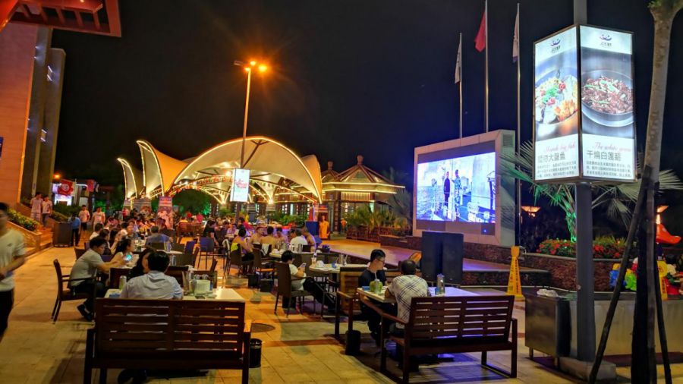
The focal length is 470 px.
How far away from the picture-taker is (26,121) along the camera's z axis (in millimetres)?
18266

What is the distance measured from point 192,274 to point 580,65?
482 cm

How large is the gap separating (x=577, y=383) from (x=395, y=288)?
77.5 inches

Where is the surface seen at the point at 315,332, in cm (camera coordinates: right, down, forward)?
(-36, 191, 634)

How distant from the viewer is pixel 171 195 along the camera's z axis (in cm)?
2983

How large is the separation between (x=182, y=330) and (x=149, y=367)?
351mm

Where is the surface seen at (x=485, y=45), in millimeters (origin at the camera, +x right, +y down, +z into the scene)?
(5560, -5648, 18062)

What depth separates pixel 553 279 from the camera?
11.7 m

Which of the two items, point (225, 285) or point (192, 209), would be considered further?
point (192, 209)

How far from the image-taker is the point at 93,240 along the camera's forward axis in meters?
6.51

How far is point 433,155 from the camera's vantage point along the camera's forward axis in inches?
679

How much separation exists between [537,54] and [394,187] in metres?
26.1

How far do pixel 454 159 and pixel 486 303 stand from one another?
11822mm

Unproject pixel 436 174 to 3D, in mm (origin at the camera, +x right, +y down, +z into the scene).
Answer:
(3443, -617, 16891)

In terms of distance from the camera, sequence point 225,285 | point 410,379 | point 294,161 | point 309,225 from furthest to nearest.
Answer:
point 294,161, point 309,225, point 225,285, point 410,379

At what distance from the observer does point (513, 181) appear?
1380 centimetres

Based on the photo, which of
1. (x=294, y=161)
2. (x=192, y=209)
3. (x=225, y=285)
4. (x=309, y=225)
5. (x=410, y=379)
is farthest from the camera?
(x=192, y=209)

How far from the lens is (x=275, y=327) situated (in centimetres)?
655

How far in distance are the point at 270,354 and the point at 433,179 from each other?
41.9 ft

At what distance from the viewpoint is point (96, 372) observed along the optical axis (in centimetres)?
436

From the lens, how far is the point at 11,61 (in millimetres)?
18125

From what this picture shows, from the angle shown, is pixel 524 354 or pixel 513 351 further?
pixel 524 354

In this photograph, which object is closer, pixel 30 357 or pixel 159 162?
pixel 30 357
